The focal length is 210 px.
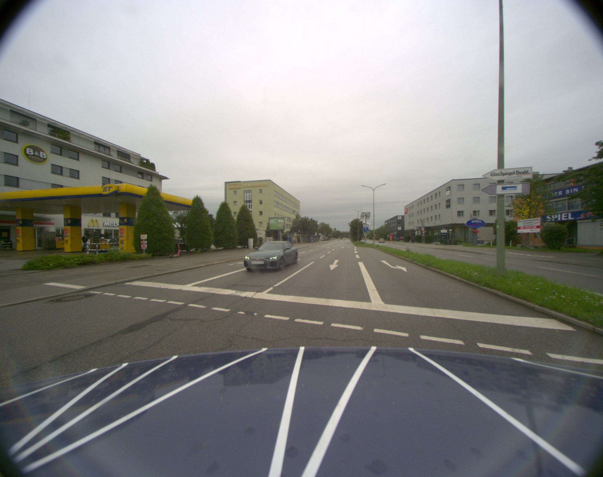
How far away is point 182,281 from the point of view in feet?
29.0

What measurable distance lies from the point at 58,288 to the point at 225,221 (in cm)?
1810

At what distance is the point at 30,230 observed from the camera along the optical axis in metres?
22.8

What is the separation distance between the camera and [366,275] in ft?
30.5

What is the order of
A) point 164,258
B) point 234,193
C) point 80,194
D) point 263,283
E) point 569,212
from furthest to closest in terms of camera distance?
point 234,193
point 569,212
point 80,194
point 164,258
point 263,283

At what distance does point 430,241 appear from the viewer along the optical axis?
54320 millimetres

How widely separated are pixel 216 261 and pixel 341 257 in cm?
974

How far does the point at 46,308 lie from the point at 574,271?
21.6 meters

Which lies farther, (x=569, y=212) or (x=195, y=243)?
(x=569, y=212)

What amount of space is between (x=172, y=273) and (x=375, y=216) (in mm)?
32004

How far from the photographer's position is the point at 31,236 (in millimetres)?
22771

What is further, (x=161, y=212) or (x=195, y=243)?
(x=195, y=243)

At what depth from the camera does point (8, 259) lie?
16.1m

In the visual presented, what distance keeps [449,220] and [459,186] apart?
818 centimetres

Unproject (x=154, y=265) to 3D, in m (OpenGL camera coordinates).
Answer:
(-8.93, -1.47, -12.75)

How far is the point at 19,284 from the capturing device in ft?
25.2

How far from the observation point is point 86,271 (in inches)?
407

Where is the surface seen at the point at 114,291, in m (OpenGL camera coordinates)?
(-6.38, -1.73, -7.19)

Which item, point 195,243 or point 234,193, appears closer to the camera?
point 195,243

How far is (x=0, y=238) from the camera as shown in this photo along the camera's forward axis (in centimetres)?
2499

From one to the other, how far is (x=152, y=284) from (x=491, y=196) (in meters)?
12.3

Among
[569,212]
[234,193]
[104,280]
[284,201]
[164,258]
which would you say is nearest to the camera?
[104,280]

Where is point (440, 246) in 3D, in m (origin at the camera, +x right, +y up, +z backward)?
(25.04, -0.97, -38.60)
